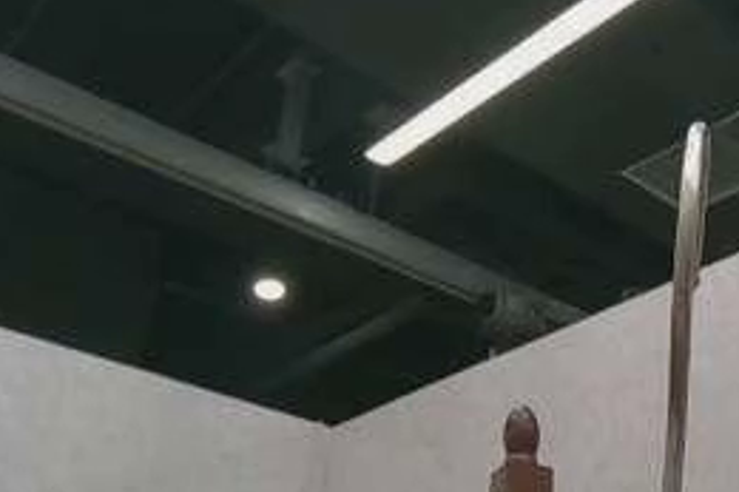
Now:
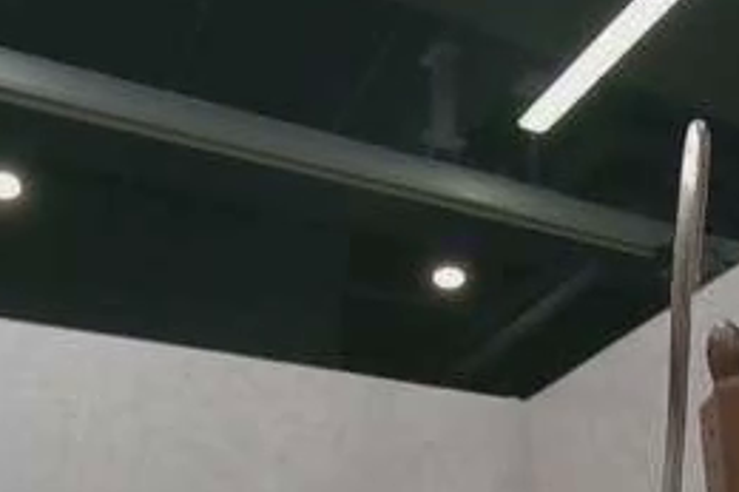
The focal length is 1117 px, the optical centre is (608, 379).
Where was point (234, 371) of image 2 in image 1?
[41, 357]
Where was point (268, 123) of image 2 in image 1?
[109, 109]
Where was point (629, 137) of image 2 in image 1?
[468, 186]
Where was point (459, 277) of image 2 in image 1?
[280, 291]
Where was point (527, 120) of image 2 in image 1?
[374, 153]
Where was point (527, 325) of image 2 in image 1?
[341, 349]
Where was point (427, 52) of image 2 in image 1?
[284, 67]
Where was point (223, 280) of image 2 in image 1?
[29, 254]
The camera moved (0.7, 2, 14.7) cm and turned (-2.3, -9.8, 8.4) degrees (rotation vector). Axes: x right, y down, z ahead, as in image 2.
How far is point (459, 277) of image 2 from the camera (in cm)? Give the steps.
Same point in image 1: (280, 291)
Lens distortion: small
Without the rotation = (280, 291) rotated by (2.3, 9.8, -8.4) degrees = (466, 283)
Shift in x = 466 - 459 = 7 px, too small to triangulate
Estimated depth ≈ 567.2 cm
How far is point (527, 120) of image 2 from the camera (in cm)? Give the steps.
Same point in image 1: (374, 153)
Lens distortion: small
Without the rotation = (374, 153) rotated by (2.3, 9.8, -8.4) degrees = (534, 134)
Shift in y = 134 - 120 = 14 px
Pixels from centre = 134 - 379 = -245 px
Depth = (focal length · move down - pixels from centre · move ahead) / shift = (1117 · 2 - (-245) · 14.7) / 14 = (2234 - (-3601.5)) / 14 = 5835.5 / 14 = 416.8 cm
